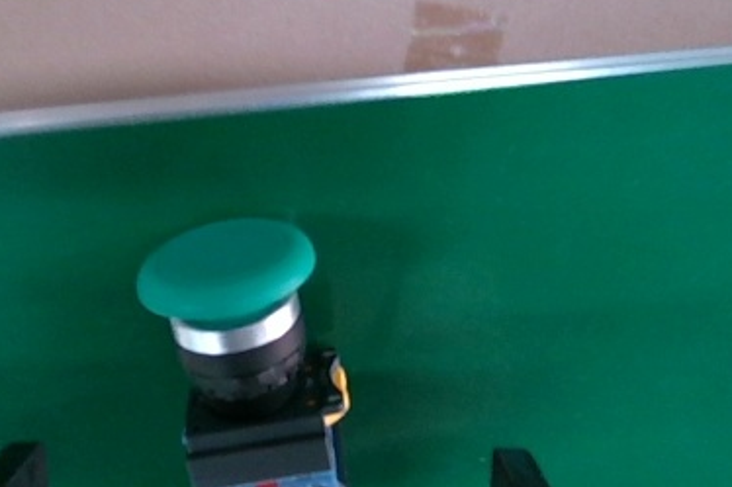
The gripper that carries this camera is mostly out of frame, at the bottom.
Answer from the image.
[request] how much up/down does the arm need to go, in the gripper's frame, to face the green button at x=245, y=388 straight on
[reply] Up: 1.8 cm
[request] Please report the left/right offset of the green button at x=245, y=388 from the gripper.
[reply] Left: 0.6 cm
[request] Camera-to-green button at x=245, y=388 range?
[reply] About 16.2 cm
